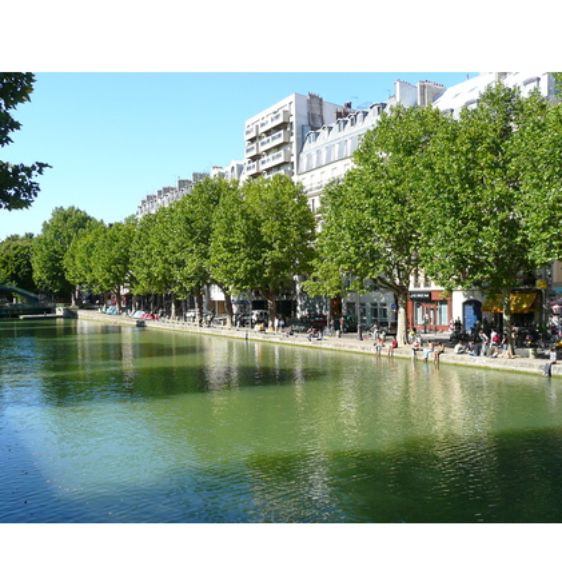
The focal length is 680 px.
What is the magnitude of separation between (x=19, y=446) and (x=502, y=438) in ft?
41.9

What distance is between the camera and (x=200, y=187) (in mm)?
72182

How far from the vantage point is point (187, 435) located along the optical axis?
18558mm

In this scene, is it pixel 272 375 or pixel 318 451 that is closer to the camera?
pixel 318 451

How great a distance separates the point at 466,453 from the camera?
1632cm

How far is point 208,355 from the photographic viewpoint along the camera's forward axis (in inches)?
1638

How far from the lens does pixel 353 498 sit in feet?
42.6

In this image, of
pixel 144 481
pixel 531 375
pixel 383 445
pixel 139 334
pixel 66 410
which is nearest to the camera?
pixel 144 481

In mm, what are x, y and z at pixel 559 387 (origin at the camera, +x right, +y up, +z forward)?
(10876, -4167, 26505)

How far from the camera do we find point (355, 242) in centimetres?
4289

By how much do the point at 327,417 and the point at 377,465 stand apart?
574cm

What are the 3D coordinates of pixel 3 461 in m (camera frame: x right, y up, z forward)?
(-6.76, -4.39, 16.26)

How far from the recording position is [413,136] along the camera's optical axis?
42522 mm

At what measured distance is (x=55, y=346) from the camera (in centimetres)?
4947

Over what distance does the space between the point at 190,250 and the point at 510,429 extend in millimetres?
54475

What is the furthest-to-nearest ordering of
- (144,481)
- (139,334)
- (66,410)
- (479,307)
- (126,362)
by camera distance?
1. (139,334)
2. (479,307)
3. (126,362)
4. (66,410)
5. (144,481)

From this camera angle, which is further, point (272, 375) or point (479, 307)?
point (479, 307)

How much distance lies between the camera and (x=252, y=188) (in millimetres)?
61908

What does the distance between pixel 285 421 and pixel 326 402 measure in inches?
140

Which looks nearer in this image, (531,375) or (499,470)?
(499,470)

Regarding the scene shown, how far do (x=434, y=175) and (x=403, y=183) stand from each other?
4.28m

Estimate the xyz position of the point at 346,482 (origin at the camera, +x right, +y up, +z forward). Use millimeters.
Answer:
(1362, -4198, 14022)

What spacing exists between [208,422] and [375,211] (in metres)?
24.7
